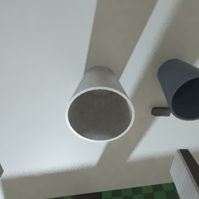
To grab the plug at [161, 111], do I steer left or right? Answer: Right, that's it.
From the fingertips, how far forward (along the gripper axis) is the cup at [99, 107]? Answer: Roughly 15.6 cm ahead of the tips.
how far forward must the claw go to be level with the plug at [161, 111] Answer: The plug at [161, 111]: 18.0 cm.
